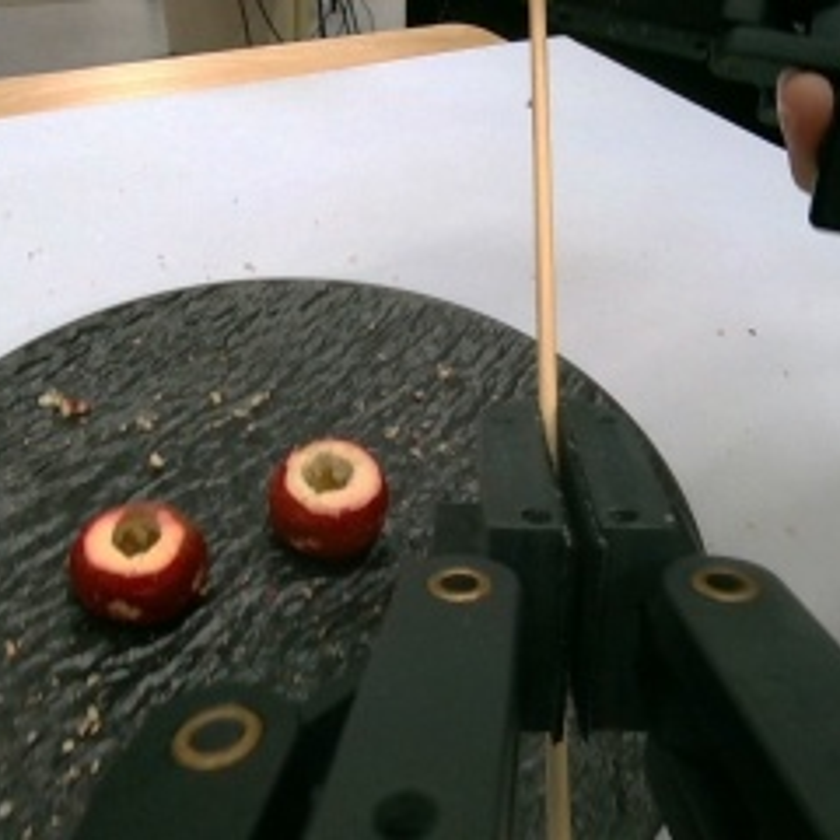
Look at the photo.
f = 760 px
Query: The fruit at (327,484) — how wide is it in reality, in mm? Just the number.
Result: 29
